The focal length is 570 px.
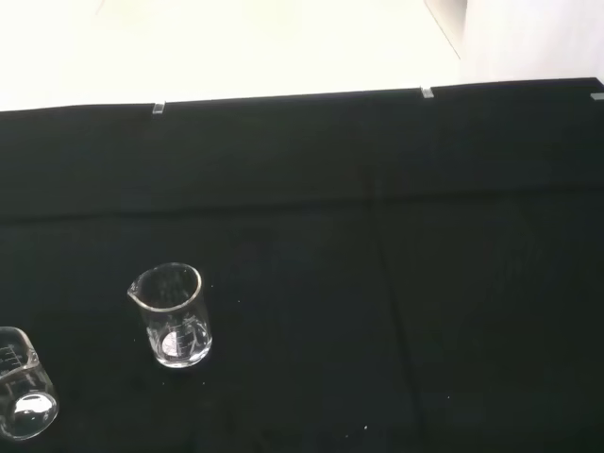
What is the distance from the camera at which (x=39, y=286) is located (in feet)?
2.40

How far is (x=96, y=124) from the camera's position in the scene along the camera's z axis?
41.34 inches

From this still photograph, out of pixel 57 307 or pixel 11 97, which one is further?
pixel 11 97

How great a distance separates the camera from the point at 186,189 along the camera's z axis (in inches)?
34.94

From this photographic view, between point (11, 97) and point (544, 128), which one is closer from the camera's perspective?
point (544, 128)

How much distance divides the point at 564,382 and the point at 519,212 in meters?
0.29

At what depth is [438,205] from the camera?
33.19 inches

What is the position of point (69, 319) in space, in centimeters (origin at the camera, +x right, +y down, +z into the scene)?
(-27.8, 10.9, 68.7)

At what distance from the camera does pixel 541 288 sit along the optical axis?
71.0cm

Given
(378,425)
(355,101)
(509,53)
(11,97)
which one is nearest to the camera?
(378,425)

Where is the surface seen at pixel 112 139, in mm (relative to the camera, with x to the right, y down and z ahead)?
(-333, -154, 1007)

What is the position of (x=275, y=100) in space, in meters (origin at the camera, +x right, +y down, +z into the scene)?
(-0.057, -0.245, 1.110)

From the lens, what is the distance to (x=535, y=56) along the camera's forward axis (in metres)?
1.42

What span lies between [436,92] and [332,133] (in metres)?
0.25

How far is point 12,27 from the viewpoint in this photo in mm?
1534

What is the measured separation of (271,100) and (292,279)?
494 millimetres

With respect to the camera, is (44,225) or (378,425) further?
(44,225)

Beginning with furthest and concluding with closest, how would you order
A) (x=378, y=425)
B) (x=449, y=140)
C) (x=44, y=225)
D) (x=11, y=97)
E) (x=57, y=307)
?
(x=11, y=97) → (x=449, y=140) → (x=44, y=225) → (x=57, y=307) → (x=378, y=425)

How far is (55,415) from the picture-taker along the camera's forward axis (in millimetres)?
584

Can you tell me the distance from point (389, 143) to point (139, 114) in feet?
1.53

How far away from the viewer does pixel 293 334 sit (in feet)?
2.17

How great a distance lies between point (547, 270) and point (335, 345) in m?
0.30

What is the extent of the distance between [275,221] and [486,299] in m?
0.30
